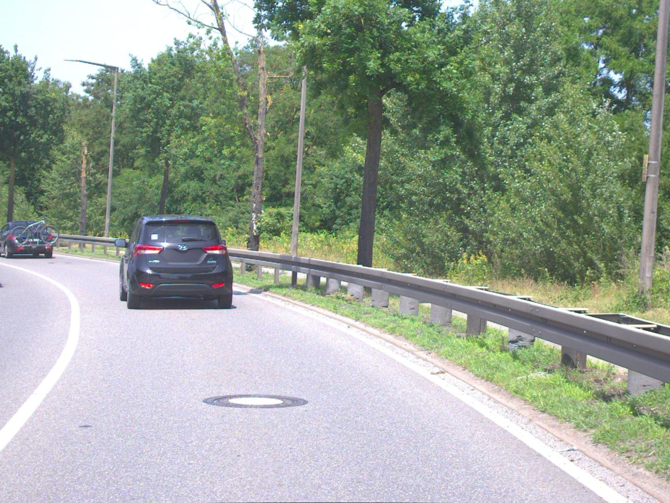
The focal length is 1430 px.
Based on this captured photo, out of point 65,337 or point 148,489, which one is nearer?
point 148,489

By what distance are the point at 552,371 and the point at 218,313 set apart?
10215 millimetres

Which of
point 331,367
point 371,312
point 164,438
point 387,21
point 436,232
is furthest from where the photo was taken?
point 436,232

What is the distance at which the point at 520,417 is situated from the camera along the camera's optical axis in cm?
1093

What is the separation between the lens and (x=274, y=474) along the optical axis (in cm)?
852

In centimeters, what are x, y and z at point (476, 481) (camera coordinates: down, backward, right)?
(134, -843, 83)

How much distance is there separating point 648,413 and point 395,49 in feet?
51.4

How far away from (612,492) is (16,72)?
216 ft

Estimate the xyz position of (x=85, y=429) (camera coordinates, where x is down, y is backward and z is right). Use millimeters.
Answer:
(1265, -10246, -1785)

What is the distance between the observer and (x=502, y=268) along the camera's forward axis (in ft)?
116

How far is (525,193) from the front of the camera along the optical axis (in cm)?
3436

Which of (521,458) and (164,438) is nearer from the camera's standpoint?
(521,458)

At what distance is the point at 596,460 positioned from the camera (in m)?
9.01

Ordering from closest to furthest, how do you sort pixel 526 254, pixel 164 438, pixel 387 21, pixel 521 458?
1. pixel 521 458
2. pixel 164 438
3. pixel 387 21
4. pixel 526 254

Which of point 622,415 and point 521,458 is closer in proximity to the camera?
point 521,458

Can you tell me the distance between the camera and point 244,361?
15.1m

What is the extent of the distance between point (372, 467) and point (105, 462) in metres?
1.65

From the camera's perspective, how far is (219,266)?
23.2 m

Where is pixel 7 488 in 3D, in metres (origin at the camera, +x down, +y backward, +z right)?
(1.32, -8.06, -1.84)

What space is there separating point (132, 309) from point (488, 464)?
15010 millimetres

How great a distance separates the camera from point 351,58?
24912 millimetres

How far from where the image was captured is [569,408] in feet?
34.9

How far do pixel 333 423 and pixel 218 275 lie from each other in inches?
505
